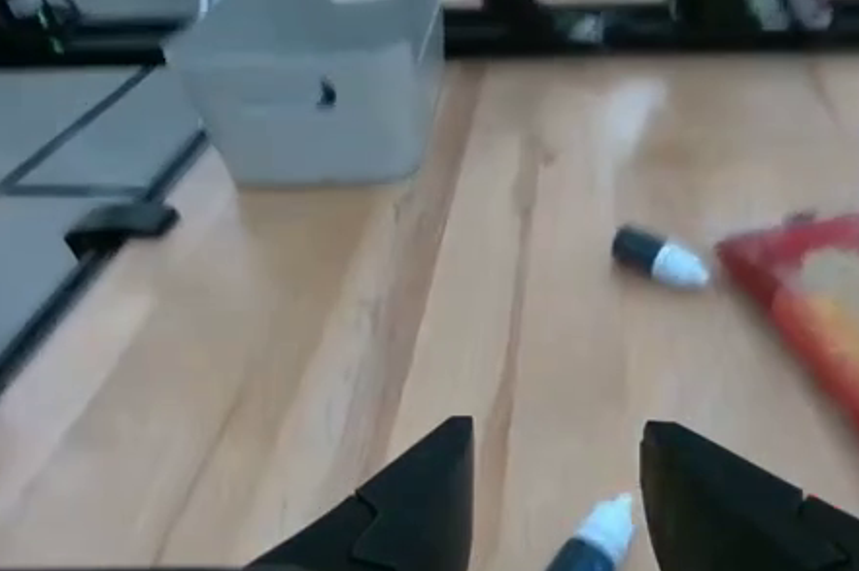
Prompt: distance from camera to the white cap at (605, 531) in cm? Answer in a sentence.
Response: That's 20.2 centimetres.

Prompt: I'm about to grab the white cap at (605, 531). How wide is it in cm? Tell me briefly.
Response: 1.5 centimetres

